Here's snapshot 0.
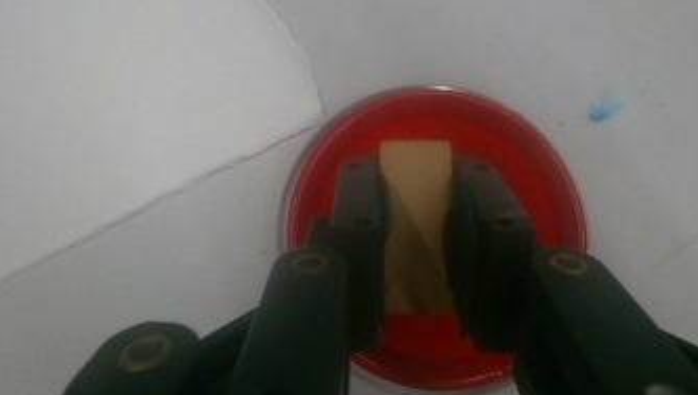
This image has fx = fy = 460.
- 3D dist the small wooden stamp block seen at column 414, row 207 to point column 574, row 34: 9.5 centimetres.
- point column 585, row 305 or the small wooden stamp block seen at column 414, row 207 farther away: The small wooden stamp block seen at column 414, row 207.
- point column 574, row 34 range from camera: 14.4 centimetres.
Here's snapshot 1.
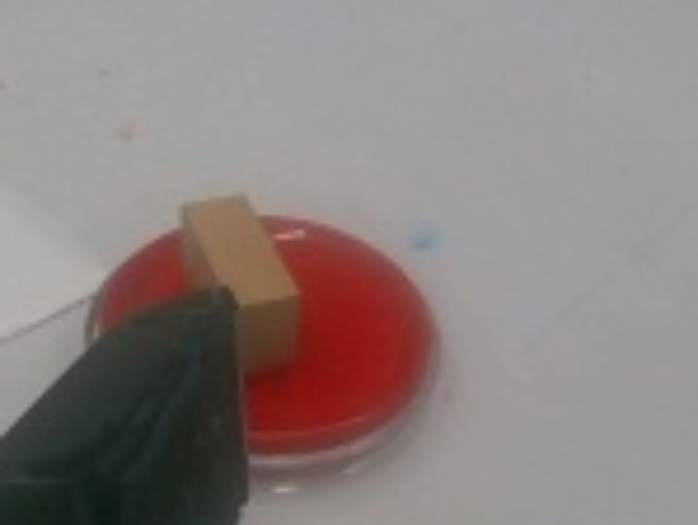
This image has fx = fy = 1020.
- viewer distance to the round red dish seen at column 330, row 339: 23.8 centimetres.
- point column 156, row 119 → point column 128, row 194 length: 3.9 centimetres.
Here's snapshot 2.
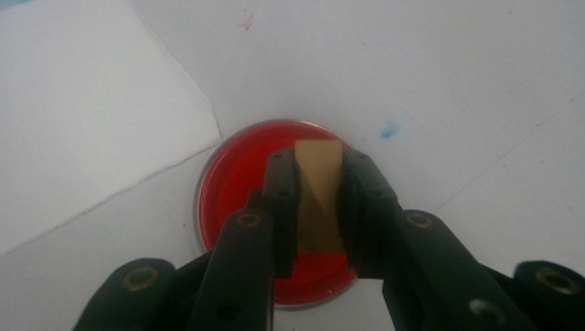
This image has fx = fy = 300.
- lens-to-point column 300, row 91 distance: 15.7 centimetres.
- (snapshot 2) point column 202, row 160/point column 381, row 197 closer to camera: Point column 381, row 197.
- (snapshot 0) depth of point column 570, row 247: 11.4 centimetres.
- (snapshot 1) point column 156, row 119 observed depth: 32.6 centimetres.
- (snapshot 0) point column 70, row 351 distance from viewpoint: 12.1 centimetres.
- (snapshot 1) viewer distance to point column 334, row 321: 24.3 centimetres.
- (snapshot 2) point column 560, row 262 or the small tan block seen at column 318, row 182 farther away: Point column 560, row 262.
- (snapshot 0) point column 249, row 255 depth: 12.7 centimetres.
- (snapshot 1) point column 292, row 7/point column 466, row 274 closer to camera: Point column 466, row 274.
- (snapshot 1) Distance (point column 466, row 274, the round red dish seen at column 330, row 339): 6.2 centimetres.
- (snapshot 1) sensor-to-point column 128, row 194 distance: 29.6 centimetres.
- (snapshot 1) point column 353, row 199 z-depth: 30.7 centimetres.
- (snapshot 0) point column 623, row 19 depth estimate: 14.5 centimetres.
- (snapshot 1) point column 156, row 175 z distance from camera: 30.4 centimetres.
